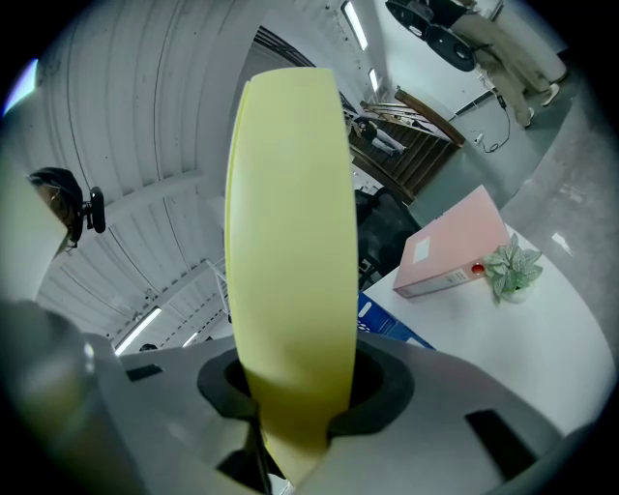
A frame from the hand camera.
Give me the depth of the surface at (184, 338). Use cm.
approximately 321.9 cm
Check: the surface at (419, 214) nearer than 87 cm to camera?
no
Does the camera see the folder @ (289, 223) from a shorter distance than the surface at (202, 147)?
yes
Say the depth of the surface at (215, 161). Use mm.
approximately 1319 mm
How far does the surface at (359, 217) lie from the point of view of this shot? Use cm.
approximately 92.3 cm
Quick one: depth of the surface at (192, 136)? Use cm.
approximately 105.4 cm
